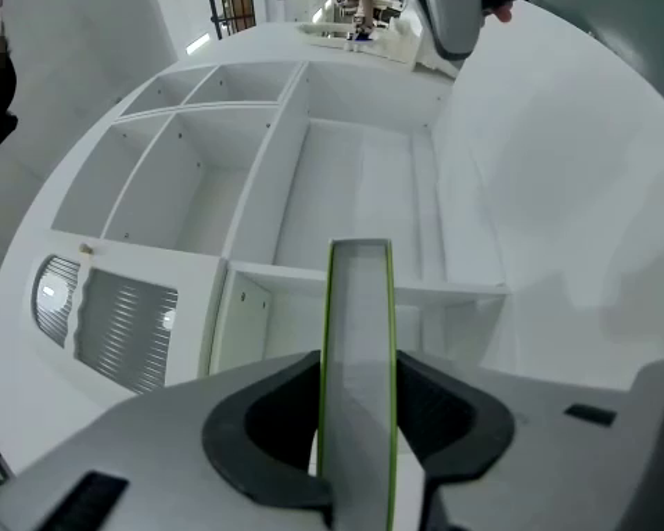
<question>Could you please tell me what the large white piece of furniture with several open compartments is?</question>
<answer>A shelving unit or cabinet</answer>
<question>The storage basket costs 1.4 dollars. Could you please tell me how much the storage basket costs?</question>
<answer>1.4 dollars</answer>
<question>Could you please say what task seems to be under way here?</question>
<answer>Placing a held item on a shelf, it seems</answer>
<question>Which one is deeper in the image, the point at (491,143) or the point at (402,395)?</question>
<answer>Probably the point at (491,143).</answer>
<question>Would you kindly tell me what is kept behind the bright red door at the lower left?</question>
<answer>The door is white, not red.</answer>
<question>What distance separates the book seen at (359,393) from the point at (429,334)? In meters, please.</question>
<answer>About 0.506 m, straight-line.</answer>
